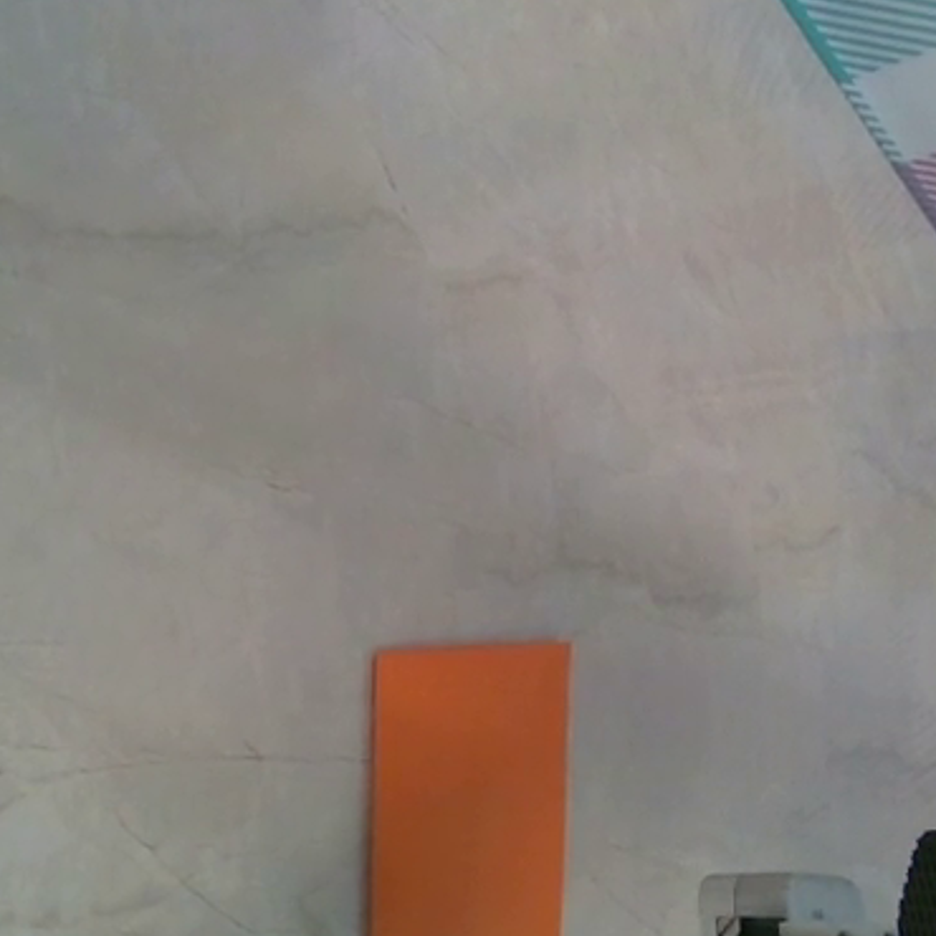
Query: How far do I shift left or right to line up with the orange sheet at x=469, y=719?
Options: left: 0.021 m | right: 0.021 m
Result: right: 0.021 m
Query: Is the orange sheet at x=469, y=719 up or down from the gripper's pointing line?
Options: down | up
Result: down
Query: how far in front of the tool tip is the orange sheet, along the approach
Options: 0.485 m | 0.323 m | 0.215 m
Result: 0.215 m
